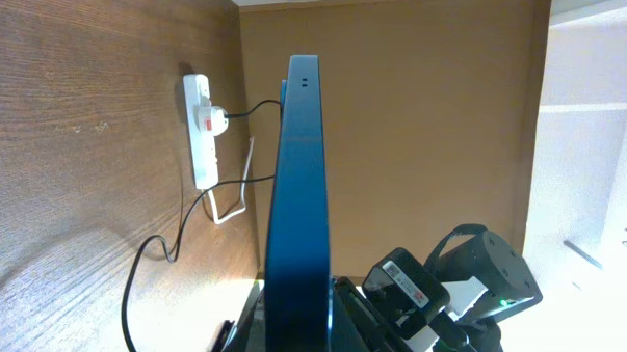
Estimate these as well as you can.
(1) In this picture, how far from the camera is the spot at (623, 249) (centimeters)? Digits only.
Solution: 242.7
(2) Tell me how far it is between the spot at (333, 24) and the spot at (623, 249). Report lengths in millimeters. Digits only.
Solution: 2803
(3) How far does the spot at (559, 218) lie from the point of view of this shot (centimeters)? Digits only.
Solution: 254.9
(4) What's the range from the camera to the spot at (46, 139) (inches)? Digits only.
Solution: 11.8
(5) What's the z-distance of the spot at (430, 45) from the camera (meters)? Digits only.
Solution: 0.887
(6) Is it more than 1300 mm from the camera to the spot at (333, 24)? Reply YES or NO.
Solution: NO
